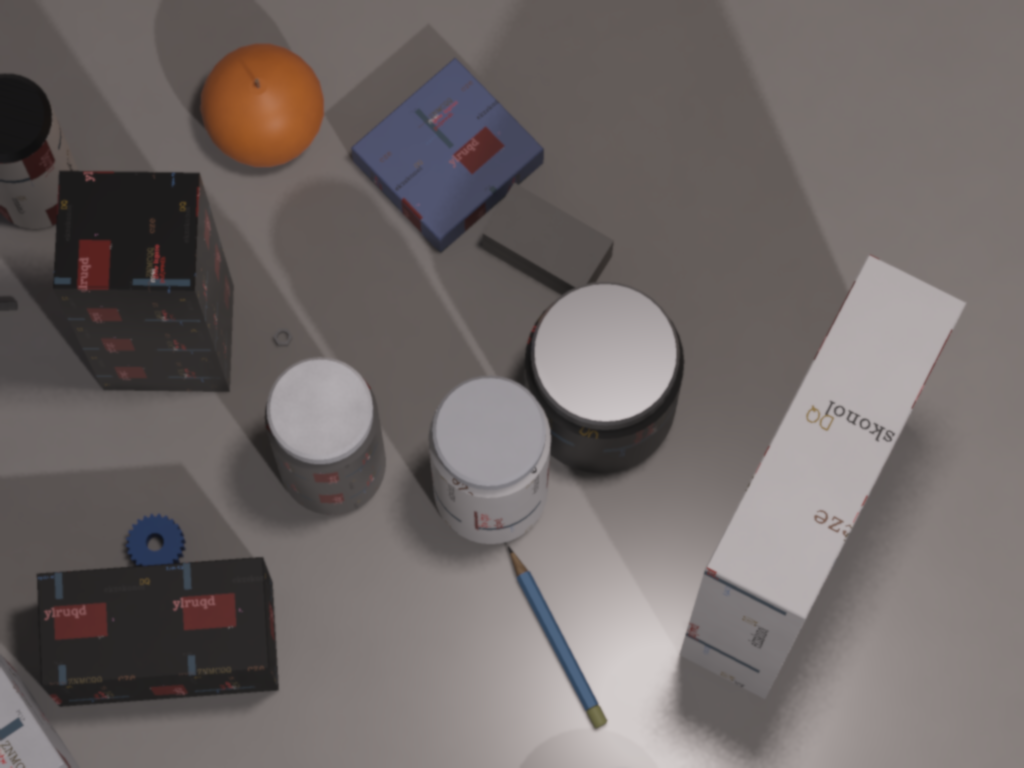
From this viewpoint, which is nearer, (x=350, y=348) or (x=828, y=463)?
(x=828, y=463)

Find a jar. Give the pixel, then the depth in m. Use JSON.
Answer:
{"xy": [326, 435], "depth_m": 1.760}

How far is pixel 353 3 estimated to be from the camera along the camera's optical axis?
197.1 cm

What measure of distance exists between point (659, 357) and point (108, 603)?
1.096 ft

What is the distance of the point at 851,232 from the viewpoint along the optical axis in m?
1.936

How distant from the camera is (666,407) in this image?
1.812 meters

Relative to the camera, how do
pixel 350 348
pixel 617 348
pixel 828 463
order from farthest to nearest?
pixel 350 348
pixel 617 348
pixel 828 463

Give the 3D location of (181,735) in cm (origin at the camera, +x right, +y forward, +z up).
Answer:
(-18.9, 186.2, -20.1)

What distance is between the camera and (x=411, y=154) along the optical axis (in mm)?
1918

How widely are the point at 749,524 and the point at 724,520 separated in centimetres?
27.0

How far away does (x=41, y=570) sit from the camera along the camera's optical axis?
188.5 centimetres

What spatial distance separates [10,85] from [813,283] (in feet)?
1.588

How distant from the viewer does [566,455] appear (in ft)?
6.137

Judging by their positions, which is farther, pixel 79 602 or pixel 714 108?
pixel 714 108

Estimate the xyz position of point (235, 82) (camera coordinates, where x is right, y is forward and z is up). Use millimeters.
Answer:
(-161, 1890, 175)

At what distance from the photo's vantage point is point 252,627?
1.799m

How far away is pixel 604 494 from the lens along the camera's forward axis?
1.896 meters

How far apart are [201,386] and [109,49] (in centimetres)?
22.2
